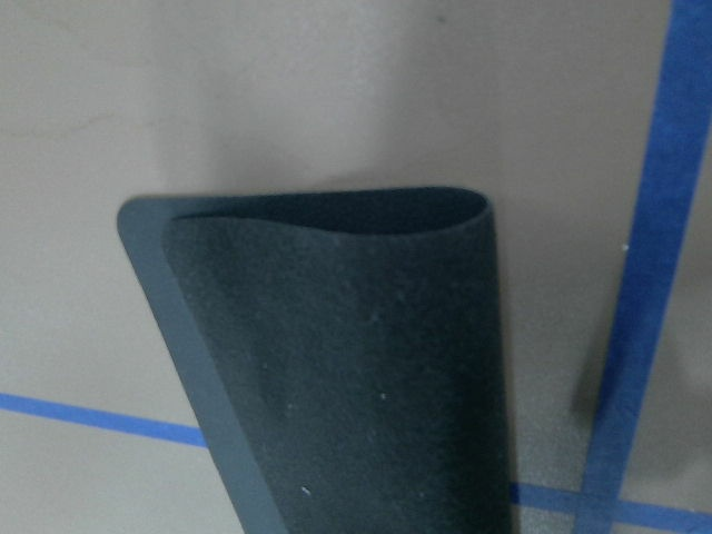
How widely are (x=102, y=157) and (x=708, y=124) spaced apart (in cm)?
13.8

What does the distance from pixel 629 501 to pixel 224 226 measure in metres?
0.134

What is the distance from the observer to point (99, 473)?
8.59 inches

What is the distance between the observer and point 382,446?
0.418 ft

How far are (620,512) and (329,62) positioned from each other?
5.71 inches

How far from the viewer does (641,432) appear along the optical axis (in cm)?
13.1

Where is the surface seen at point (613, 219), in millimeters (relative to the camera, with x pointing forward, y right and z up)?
(106, 53, 9)

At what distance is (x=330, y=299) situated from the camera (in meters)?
0.113

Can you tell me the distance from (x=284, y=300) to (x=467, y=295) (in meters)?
0.044

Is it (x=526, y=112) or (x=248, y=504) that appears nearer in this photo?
(x=526, y=112)

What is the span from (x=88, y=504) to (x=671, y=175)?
263 mm

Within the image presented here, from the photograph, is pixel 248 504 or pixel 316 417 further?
pixel 248 504

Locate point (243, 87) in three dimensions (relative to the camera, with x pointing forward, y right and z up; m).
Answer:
(0.115, -0.025, 0.040)

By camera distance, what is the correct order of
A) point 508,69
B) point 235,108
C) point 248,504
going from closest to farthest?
point 508,69 < point 235,108 < point 248,504

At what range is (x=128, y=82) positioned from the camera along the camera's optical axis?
12.2cm

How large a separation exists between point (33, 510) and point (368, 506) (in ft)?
0.679

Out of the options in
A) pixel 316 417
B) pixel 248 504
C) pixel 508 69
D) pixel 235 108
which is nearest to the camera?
pixel 508 69

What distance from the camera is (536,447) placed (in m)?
0.144

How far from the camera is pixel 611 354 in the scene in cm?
12.2

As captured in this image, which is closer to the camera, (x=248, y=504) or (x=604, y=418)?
(x=604, y=418)

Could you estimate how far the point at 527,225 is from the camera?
0.112m

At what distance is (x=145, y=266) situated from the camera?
0.490ft

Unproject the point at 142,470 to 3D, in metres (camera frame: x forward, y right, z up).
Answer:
(0.207, -0.086, -0.083)
